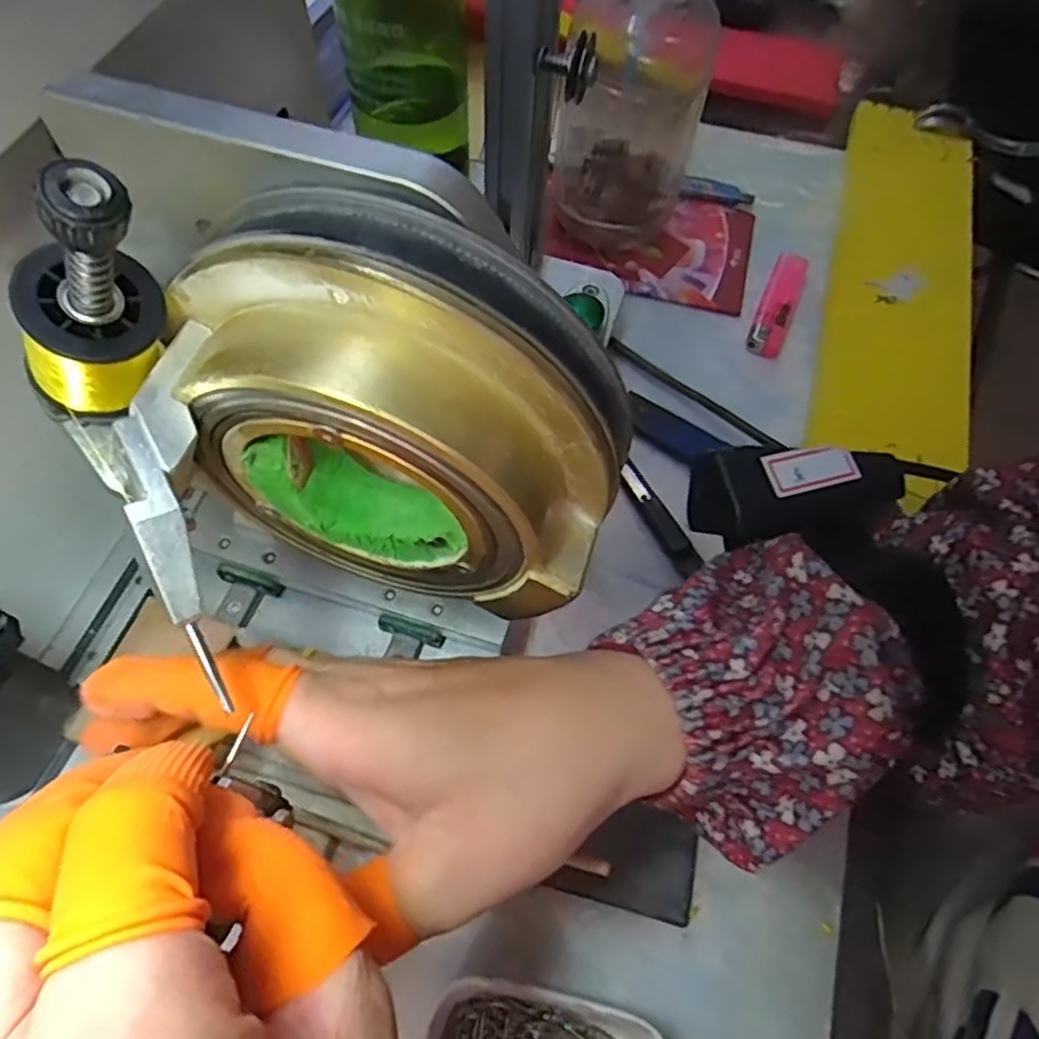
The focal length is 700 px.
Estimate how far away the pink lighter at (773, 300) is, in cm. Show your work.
Edges: (796, 255), (759, 356)
Actual size ~ 6.3 cm
Apparent size = sqrt((796 - 759)**2 + (356 - 255)**2) = 108 px
Depth = focal length * actual size / apparent size = 700 * 6.3 / 108 = 40.8 cm
